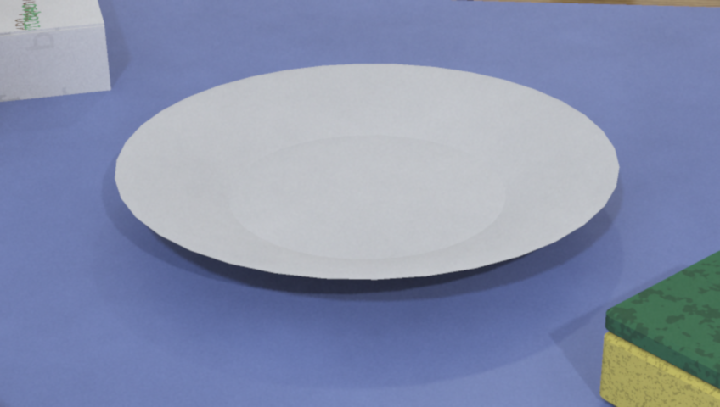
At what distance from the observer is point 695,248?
0.43m

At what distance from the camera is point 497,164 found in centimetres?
47.2

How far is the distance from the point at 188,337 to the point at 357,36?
0.25 metres

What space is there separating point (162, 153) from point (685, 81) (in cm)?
21.7

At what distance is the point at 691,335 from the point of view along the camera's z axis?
0.33 m

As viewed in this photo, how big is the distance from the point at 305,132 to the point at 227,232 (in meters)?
0.09

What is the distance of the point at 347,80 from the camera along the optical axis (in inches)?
20.30

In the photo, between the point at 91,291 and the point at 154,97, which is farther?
the point at 154,97

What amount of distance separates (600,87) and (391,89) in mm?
90

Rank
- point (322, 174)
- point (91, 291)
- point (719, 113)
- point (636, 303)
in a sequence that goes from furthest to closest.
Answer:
1. point (719, 113)
2. point (322, 174)
3. point (91, 291)
4. point (636, 303)

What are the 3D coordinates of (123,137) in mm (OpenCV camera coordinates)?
(-87, -24, 508)

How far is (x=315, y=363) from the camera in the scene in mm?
374

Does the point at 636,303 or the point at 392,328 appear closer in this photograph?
the point at 636,303

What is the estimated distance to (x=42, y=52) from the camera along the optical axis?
0.54 meters

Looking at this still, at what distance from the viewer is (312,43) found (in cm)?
59.4

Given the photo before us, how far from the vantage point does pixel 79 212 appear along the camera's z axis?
455 mm

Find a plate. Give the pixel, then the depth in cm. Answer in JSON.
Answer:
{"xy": [367, 171], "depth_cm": 47.1}

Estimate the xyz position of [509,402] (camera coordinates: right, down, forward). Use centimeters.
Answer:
(3.8, 5.1, 35.6)
